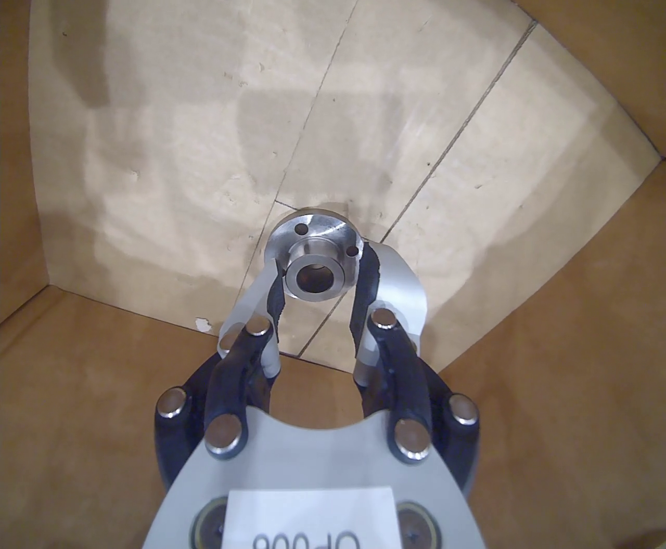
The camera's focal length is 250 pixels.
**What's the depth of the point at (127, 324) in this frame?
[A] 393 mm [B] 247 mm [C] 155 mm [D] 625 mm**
[C]

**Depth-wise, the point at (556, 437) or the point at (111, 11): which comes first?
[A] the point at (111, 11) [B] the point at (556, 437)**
[A]

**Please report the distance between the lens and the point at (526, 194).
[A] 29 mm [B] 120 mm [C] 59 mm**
[B]

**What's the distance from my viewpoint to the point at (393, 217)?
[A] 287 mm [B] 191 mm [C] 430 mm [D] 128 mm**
[D]

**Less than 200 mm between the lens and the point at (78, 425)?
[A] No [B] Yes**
[B]

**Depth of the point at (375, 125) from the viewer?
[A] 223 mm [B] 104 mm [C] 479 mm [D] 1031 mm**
[B]

